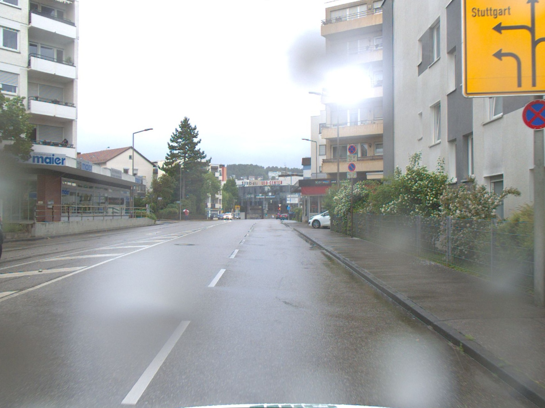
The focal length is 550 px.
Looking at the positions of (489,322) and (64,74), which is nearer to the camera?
(489,322)

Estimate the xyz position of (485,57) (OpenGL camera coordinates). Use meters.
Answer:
(3.01, 1.97, -7.80)

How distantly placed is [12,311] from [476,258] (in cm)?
961

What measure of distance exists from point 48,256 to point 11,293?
6.33 m

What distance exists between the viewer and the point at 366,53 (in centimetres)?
808

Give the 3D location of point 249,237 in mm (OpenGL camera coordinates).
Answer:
(-1126, -1560, -26740)

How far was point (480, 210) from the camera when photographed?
42.3ft

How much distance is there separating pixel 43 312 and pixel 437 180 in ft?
41.1

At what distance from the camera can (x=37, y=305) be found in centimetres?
808

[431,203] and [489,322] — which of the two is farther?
[431,203]

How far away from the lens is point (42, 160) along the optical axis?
3043 cm

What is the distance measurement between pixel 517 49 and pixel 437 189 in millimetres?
9231

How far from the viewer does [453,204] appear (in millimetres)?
13628

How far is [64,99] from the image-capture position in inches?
1574

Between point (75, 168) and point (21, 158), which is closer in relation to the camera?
point (21, 158)

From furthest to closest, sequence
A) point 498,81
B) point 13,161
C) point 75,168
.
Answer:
1. point 75,168
2. point 13,161
3. point 498,81

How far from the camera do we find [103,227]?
124ft

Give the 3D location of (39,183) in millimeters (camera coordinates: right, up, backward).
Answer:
(-13730, 1168, -32126)

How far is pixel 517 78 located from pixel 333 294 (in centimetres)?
439

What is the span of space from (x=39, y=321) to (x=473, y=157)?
1349cm

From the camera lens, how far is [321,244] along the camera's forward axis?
70.7 ft

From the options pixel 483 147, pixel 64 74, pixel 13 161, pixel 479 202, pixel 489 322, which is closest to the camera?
pixel 489 322

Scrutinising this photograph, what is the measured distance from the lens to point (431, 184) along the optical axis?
1658 centimetres
